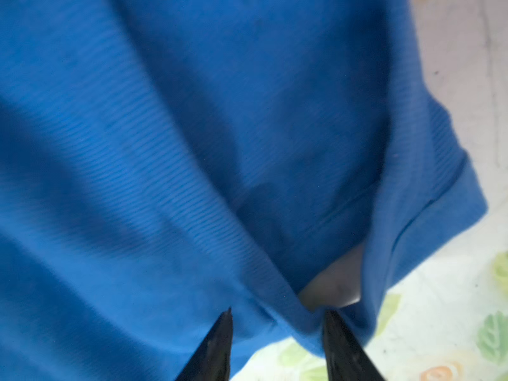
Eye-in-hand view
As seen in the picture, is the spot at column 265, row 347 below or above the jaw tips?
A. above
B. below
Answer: B.
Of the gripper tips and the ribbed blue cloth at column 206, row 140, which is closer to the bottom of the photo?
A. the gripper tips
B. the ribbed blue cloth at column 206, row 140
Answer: A.
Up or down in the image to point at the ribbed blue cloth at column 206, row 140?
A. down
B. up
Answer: B.
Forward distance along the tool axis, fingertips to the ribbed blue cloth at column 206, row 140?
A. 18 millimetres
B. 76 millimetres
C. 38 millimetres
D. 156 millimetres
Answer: A.
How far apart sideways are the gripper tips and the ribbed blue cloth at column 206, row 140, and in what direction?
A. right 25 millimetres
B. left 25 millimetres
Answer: B.
